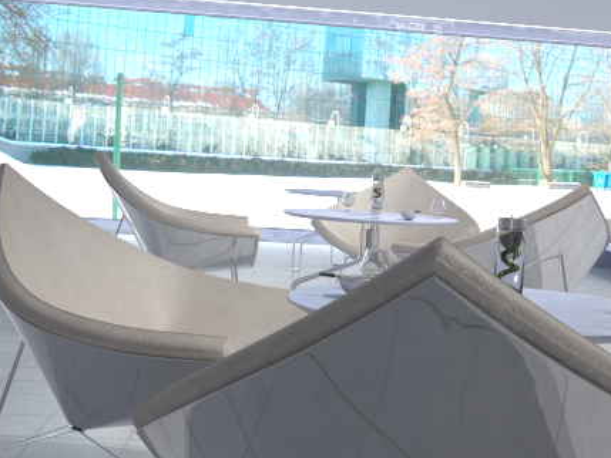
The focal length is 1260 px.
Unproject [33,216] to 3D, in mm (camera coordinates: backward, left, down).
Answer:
(-3003, 618, -30)

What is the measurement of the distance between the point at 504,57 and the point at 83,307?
9.97 metres

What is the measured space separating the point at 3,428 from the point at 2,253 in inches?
44.2

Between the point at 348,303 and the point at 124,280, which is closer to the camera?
the point at 348,303

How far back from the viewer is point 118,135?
1245 cm

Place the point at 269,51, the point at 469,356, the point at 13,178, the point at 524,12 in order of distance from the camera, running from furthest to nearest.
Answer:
1. the point at 269,51
2. the point at 524,12
3. the point at 13,178
4. the point at 469,356

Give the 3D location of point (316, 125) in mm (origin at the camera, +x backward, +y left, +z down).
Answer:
(-12481, -116, -1017)

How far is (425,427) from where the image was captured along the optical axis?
1.33 meters

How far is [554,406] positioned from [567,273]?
393cm

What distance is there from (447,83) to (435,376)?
1137cm

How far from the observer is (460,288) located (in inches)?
48.7

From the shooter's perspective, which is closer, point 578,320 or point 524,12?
point 578,320

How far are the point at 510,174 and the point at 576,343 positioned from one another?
37.5 feet

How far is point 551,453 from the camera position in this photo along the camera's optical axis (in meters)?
1.33

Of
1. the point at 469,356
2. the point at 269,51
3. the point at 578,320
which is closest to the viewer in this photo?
the point at 469,356

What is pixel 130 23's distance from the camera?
12380 millimetres

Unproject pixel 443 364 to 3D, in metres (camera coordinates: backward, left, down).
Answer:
(-1.28, -0.14, 0.14)

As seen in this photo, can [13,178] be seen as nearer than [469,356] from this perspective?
No

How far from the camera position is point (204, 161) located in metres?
12.5

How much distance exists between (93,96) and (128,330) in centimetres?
1020

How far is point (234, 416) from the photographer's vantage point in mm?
1439

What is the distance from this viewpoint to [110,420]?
8.87ft

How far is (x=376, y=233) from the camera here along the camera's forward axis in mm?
5936
